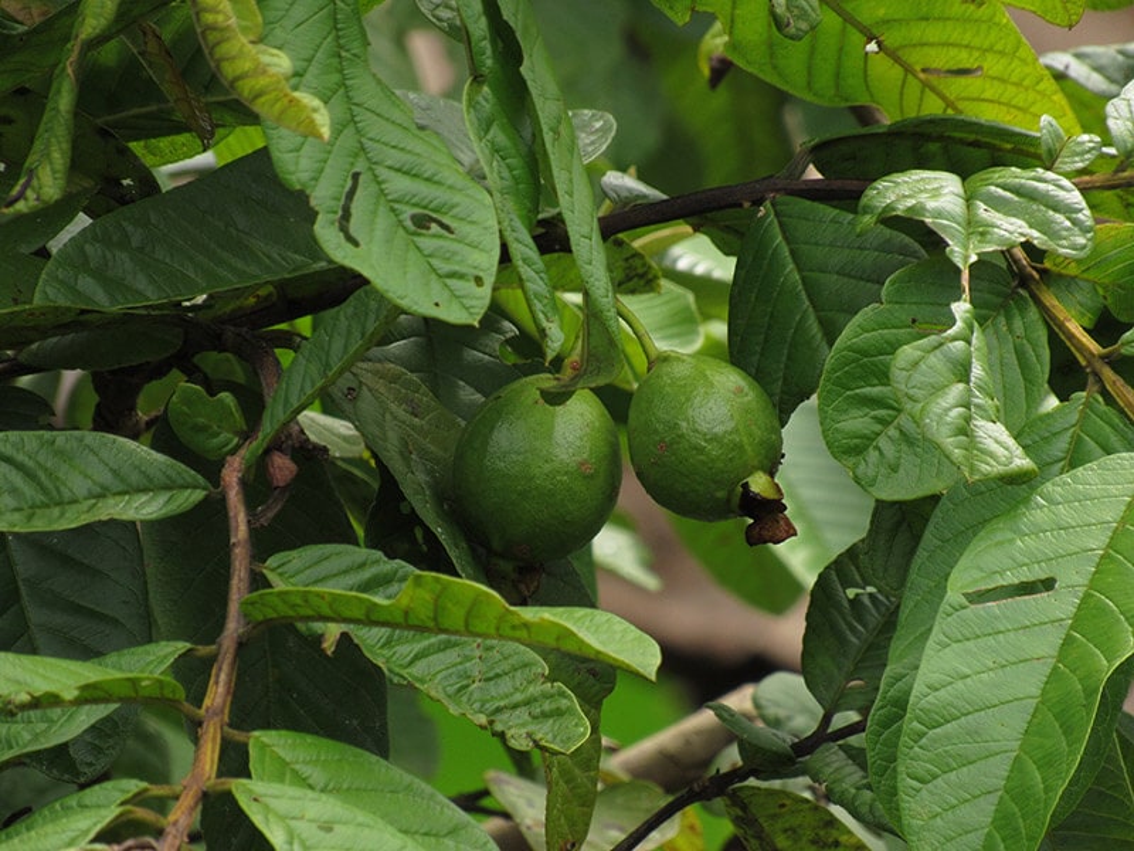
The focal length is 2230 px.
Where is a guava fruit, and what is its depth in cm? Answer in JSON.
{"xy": [709, 444], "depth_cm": 55.5}
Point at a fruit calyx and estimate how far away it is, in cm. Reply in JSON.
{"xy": [764, 511], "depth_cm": 56.2}
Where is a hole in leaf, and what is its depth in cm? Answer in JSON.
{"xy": [1011, 592], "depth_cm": 56.4}
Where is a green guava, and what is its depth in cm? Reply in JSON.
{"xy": [536, 471], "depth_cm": 54.9}
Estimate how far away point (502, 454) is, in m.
0.550
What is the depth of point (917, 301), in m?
0.546
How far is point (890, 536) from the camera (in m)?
0.580
